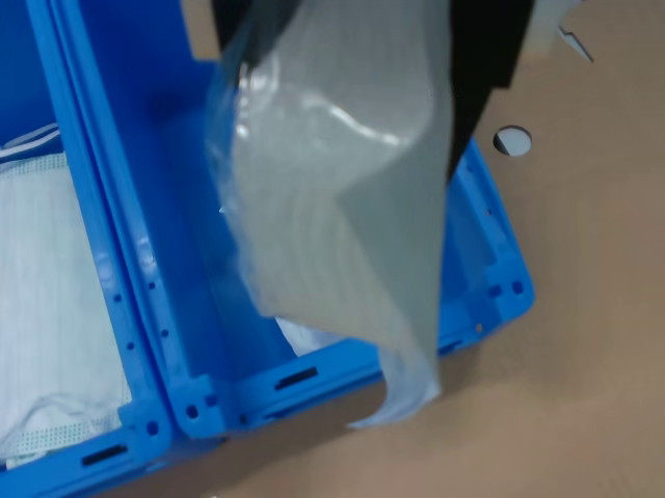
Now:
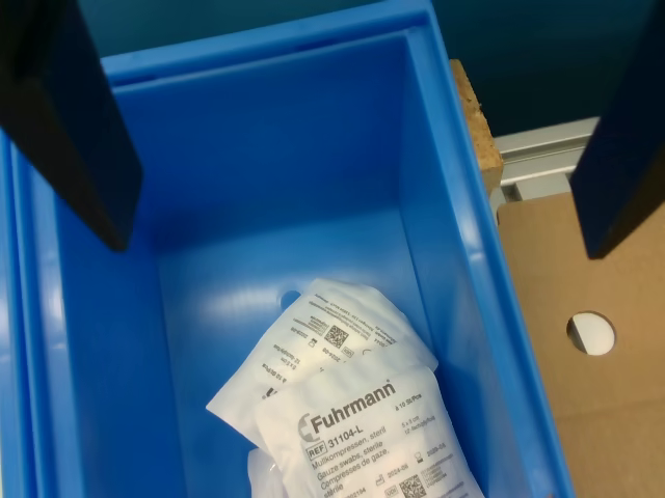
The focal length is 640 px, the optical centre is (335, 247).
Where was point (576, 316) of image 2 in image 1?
[500, 132]
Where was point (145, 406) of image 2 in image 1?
[171, 212]
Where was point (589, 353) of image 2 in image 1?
[511, 155]
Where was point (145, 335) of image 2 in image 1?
[160, 169]
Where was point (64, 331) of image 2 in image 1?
[109, 118]
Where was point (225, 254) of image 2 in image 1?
[211, 118]
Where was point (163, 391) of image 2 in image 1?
[181, 215]
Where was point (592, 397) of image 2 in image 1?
[518, 185]
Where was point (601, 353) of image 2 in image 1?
[521, 153]
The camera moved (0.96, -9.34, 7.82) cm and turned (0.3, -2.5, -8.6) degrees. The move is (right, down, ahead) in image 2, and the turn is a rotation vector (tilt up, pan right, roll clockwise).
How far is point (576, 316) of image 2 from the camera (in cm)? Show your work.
Match in image 1: (500, 132)
Lens distortion: small
Corrected for the turn = (500, 132) rotated by (-0.3, 2.5, 8.6) degrees = (545, 162)
Parallax in y = 162 - 316 = -154 px
Pixels from centre = 162 - 247 = -85 px
Depth = (focal length * move down - pixels from centre * move ahead) / parallax = (640 * (-9.34) - (-85) * 7.82) / (-154) = (-5977.6 - (-664.7)) / (-154) = -5312.9 / (-154) = 34.5 cm
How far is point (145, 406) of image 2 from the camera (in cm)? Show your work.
Match in image 1: (171, 212)
Lens distortion: small
Corrected for the turn = (171, 212) rotated by (-0.3, 2.5, 8.6) degrees = (207, 194)
Parallax in y = 194 - 406 = -212 px
Pixels from centre = 194 - 247 = -53 px
Depth = (focal length * move down - pixels from centre * move ahead) / parallax = (640 * (-9.34) - (-53) * 7.82) / (-212) = (-5977.6 - (-414.46)) / (-212) = -5563.14 / (-212) = 26.2 cm
